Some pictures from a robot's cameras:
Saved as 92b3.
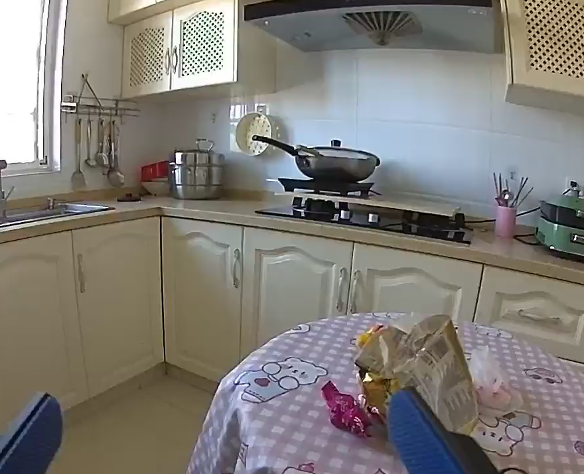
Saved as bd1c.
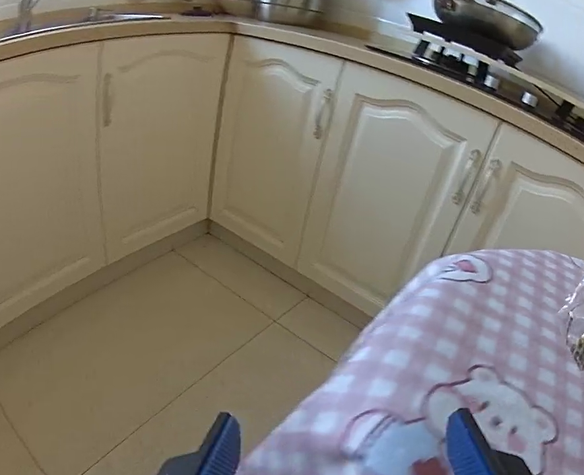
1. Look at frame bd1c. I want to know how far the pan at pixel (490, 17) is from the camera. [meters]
0.9 meters
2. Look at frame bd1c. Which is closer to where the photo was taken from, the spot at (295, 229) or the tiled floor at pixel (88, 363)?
The tiled floor at pixel (88, 363)
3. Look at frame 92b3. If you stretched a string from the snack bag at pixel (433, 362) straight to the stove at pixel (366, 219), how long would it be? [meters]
1.0 meters
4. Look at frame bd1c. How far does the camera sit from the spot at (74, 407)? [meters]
0.8 meters
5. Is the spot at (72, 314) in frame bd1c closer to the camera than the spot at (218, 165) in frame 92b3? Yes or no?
Yes
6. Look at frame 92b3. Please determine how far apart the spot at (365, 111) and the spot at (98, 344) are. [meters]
1.5 meters
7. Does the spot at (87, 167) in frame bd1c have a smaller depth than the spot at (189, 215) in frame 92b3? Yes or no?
Yes
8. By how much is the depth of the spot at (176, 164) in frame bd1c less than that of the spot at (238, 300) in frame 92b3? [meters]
0.3 meters
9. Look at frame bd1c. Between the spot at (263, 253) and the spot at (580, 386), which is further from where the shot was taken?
The spot at (263, 253)
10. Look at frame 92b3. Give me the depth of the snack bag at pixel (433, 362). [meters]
0.4 meters
